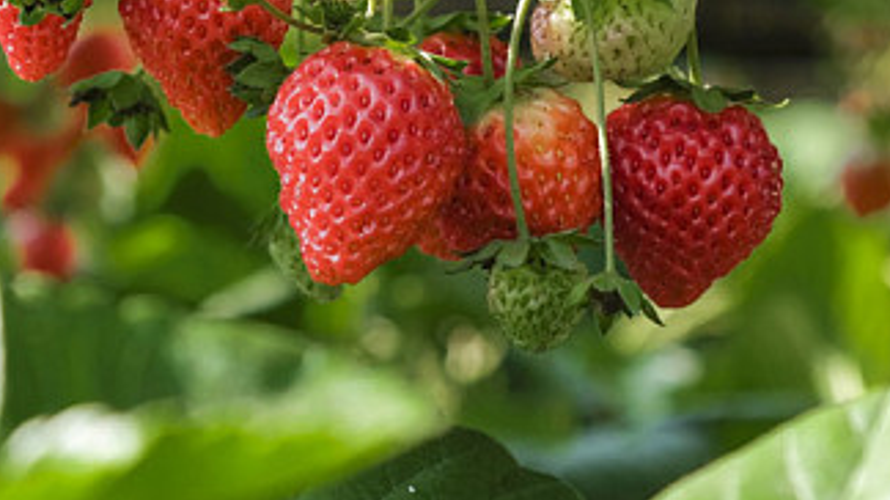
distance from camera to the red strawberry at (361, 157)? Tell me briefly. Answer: Its depth is about 495 mm.
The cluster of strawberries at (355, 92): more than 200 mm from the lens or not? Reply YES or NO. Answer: YES
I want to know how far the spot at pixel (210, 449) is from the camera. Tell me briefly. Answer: Estimated at 338 mm.
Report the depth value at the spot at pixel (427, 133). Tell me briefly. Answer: Somewhere near 500 mm.
